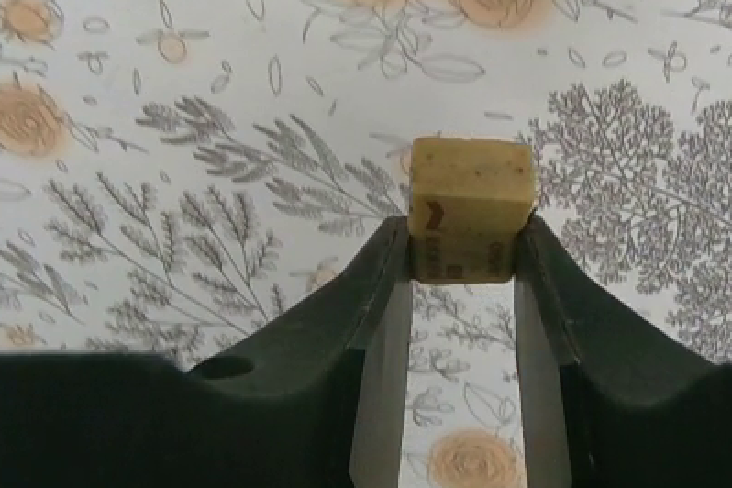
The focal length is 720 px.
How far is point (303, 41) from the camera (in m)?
0.23
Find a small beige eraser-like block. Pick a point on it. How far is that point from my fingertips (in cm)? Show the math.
Where the fingertips would meet: pixel (465, 231), depth ≈ 14.9 cm
Small beige eraser-like block: pixel (474, 186), depth ≈ 12.4 cm
Forward = object depth − fingertip depth = 12.4 − 14.9 = -2.5 cm
Right of the fingertips ≈ 0.2 cm
Down from the fingertips ≈ -1.1 cm
Straight-line distance = √(forward² + right² + down²) = √((-2.5)² + 0.2² + (-1.1)²) = 2.7 cm
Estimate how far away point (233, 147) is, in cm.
25.0
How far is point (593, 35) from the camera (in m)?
0.23
